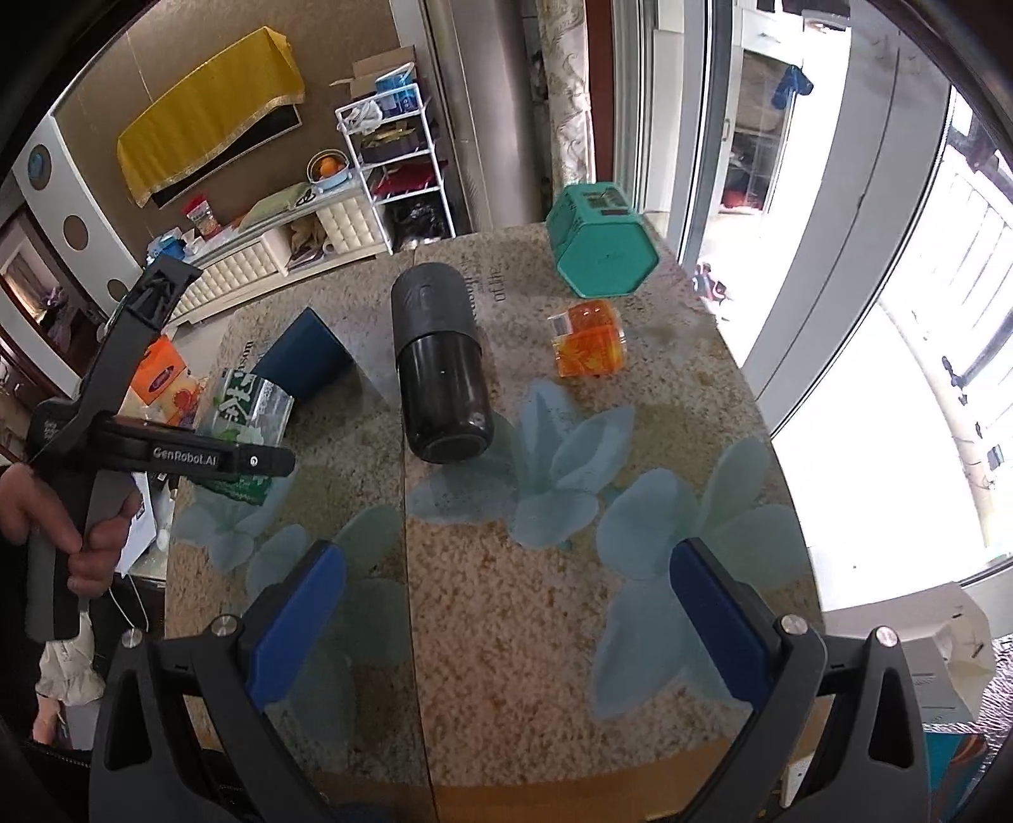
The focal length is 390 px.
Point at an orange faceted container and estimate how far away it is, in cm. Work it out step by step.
Location: (589, 341)
Opposite edges: (582, 303), (594, 375)
Size in pixels = √((594 − 582)² + (375 − 303)²) = 73 px
Real size ≈ 6.1 cm
Distance from the camera = focal length × real size / size in pixels = 390 × 6.1 / 73 = 32.6 cm
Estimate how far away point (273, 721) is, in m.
0.221
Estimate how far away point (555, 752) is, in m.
0.203
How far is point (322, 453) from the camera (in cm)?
34.3
